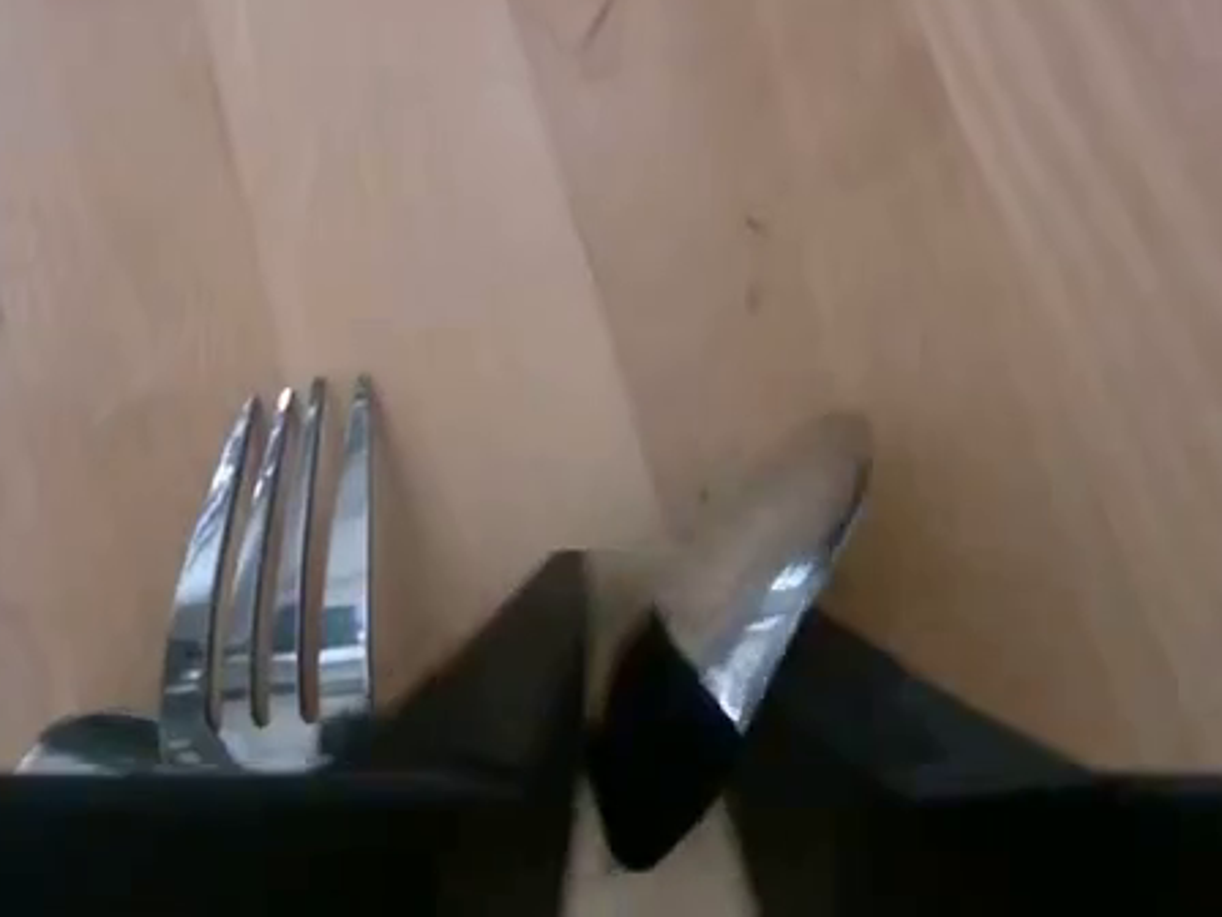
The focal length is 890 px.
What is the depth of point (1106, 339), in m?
0.096
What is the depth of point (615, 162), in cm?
11.3
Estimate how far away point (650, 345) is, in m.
0.107
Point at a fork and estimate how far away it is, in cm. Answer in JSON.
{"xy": [244, 724], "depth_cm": 9.5}
